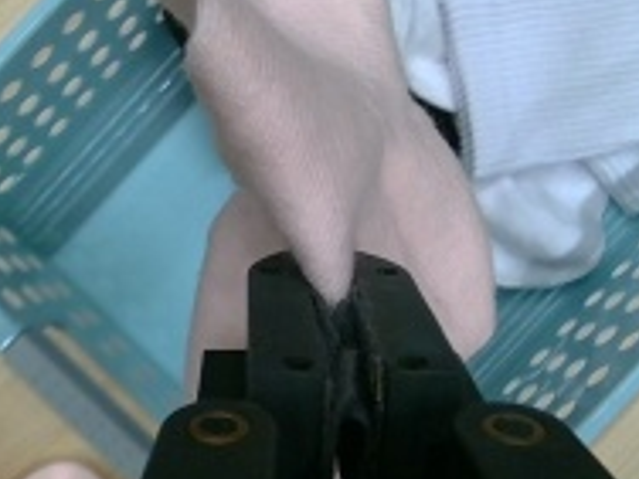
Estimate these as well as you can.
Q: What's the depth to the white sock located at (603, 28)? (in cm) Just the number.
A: 27.6
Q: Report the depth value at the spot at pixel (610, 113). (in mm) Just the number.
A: 287
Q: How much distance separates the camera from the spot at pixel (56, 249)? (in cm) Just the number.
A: 29.8
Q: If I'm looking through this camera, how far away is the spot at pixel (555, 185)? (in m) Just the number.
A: 0.294
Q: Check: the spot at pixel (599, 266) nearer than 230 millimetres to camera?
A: no
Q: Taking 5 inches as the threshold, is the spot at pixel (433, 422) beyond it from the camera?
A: no
